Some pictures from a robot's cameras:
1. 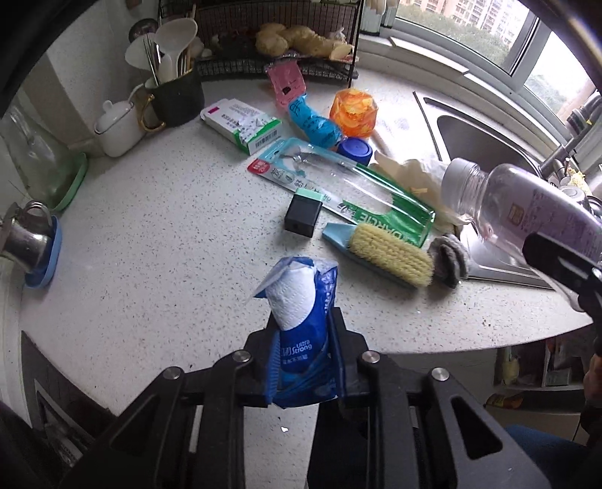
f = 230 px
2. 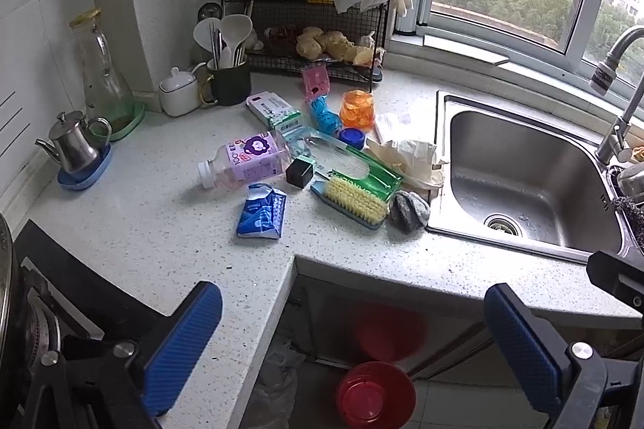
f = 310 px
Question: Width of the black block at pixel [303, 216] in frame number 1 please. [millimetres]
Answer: ~30mm

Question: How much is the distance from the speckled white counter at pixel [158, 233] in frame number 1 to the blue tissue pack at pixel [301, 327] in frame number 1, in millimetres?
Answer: ~218mm

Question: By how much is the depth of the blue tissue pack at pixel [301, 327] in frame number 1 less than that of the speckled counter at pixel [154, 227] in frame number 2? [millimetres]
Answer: 284mm

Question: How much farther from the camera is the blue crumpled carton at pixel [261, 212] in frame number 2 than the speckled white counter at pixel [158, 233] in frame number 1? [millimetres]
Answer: 158mm

